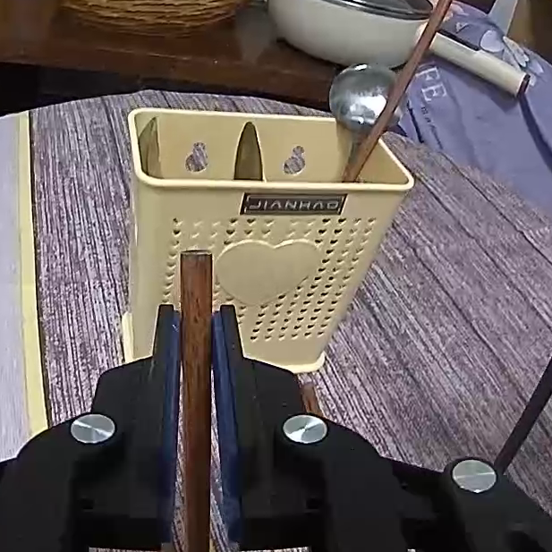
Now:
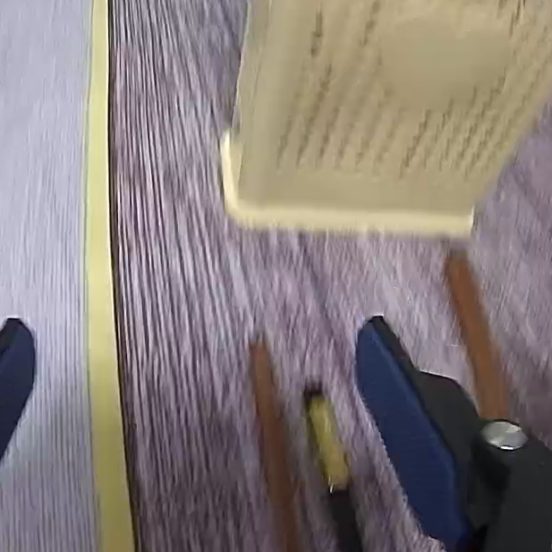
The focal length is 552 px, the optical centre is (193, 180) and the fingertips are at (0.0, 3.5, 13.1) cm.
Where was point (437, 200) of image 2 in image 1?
[283, 354]
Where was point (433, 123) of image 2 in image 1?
[269, 310]
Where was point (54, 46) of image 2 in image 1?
out of view
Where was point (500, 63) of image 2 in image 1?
[314, 264]
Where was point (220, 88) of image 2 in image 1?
[122, 267]
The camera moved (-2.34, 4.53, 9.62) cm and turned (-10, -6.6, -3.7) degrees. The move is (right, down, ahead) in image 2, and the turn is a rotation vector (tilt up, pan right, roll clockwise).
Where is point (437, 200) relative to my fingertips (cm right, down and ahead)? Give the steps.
Same point in image 1: (283, 354)
Lens distortion: too large to triangulate
Estimated depth ≈ 24.9 cm
Right of the camera ≈ 11.8 cm
Down from the camera ≈ 1.0 cm
Offset = (right, down, depth) - fingertips = (11.8, 1.0, 24.9) - (0.0, 3.5, 13.1) = (11.8, -2.5, 11.8) cm
Between the fingers? no
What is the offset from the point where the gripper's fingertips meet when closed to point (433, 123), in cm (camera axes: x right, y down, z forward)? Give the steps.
Same point in image 1: (269, 310)
Lens distortion: too large to triangulate
Estimated depth ≈ 21.2 cm
Right of the camera ≈ 9.9 cm
Down from the camera ≈ -2.3 cm
Offset = (right, down, depth) - fingertips = (9.9, -2.3, 21.2) - (0.0, 3.5, 13.1) = (9.9, -5.8, 8.1) cm
Between the fingers? no
